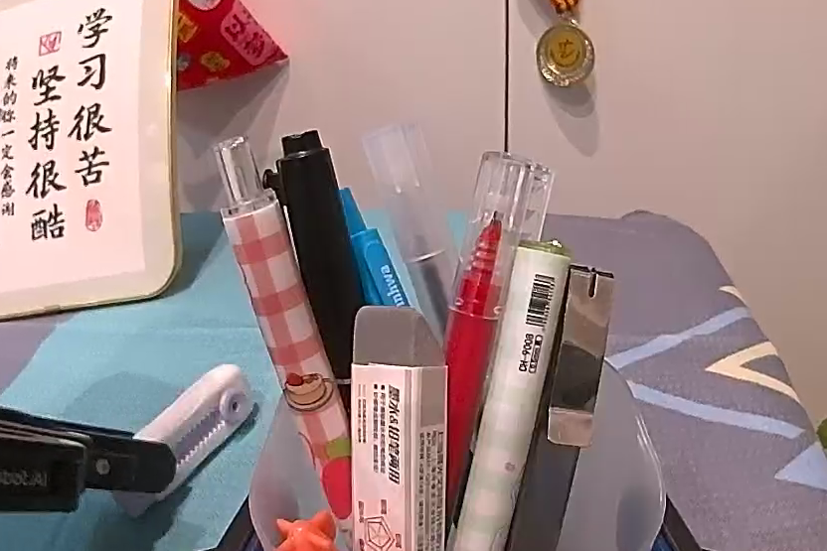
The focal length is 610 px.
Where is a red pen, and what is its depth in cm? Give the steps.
Location: (510, 188)
Edges: (447, 504), (519, 158)
Size in pixels = sqrt((519 - 447)^2 + (504 - 158)^2) = 353 px
Physical size: about 6.7 cm
Distance = focal length * physical size / size in pixels = 610 * 6.7 / 353 = 11.6 cm
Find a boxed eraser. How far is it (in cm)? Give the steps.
Location: (400, 367)
Edges: (353, 453), (444, 453)
Size in pixels = 444 - 353 = 91 px
Physical size: about 1.6 cm
Distance = focal length * physical size / size in pixels = 610 * 1.6 / 91 = 10.7 cm
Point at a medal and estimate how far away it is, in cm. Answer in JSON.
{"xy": [565, 54], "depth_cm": 53.1}
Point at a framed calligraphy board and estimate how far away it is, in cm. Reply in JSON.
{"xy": [63, 206], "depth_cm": 33.2}
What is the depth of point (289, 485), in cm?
11.1
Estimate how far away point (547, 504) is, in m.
0.112
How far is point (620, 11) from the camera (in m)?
0.514
